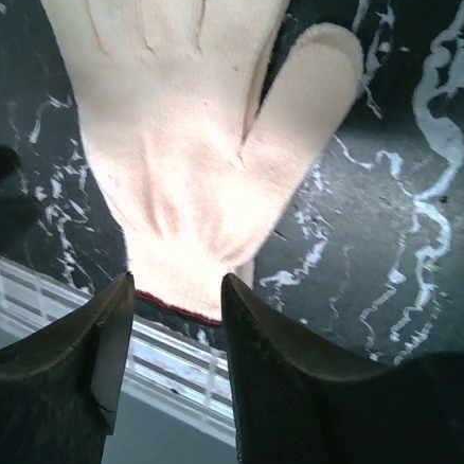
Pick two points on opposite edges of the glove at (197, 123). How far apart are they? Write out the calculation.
Real size ≈ 14.5 cm
Endpoints: (87, 158), (360, 73)
Apparent size = √((360 − 87)² + (158 − 73)²) = 286 px
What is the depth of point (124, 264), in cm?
28.9
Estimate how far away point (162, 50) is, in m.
0.193
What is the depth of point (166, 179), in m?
0.219
